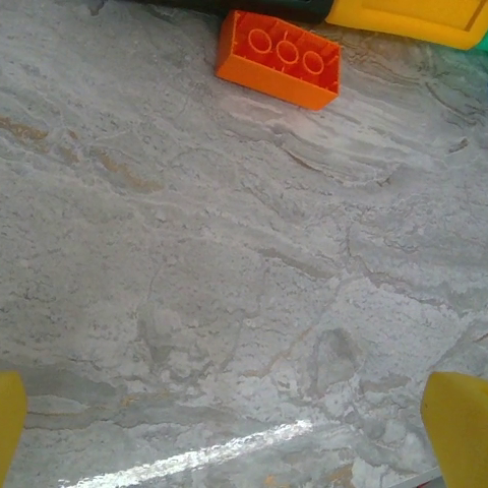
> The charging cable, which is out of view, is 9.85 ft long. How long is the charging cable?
The charging cable is 9.85 ft long.
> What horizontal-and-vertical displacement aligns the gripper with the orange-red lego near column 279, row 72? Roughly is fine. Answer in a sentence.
The end effector points straight at the orange-red lego near column 279, row 72 after shifting 3 cm right and 6 cm up.
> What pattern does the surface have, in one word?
Marbled
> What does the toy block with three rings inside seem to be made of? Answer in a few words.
Hard plastic
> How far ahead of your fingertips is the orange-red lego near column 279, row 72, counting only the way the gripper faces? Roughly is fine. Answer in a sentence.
To be level with the orange-red lego near column 279, row 72, the gripper must still advance 15 cm.
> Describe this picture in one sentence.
An orange toy brick lies on its side on a grey marbled surface, with black, yellow and green items at the top edge and two yellow gripper tips at the lower sides.
